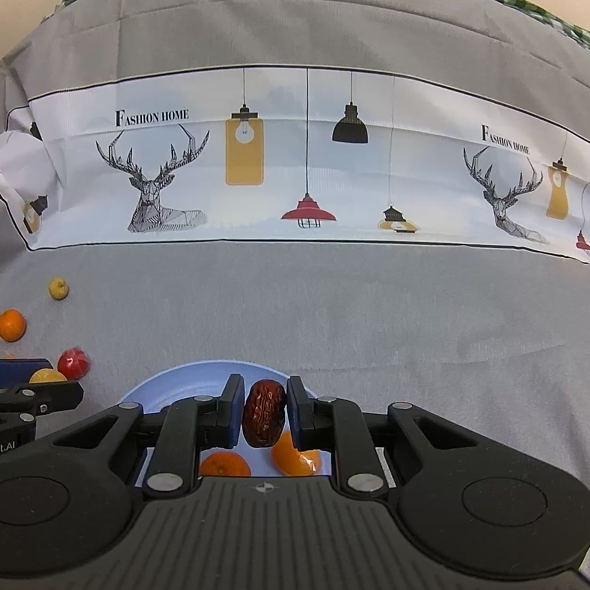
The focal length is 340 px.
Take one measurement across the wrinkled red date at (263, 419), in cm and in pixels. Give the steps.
Real size ≈ 2.7 cm
Edge pixels: (262, 447), (265, 379)
Size in pixels = √((265 − 262)² + (447 − 379)²) = 68 px
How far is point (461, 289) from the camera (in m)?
0.39
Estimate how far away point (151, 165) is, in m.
0.52
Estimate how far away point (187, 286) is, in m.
0.40
